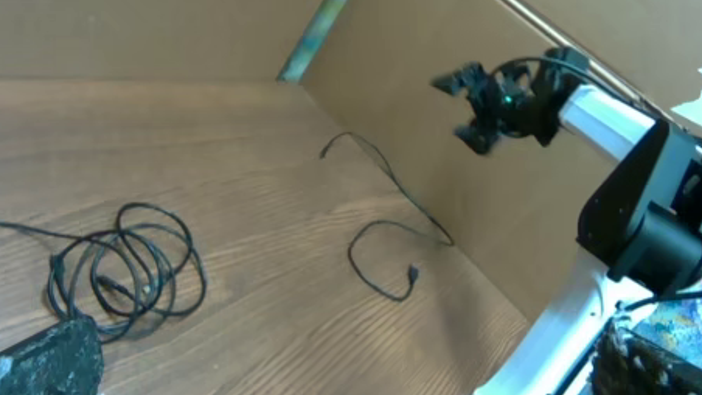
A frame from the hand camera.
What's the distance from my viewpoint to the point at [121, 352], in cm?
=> 53 centimeters
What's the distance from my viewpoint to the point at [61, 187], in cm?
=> 63 centimeters
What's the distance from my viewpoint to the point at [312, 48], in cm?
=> 118 centimeters
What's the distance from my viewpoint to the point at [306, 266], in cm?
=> 78 centimeters
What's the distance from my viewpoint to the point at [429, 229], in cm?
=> 106 centimeters
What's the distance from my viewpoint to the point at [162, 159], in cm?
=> 77 centimeters
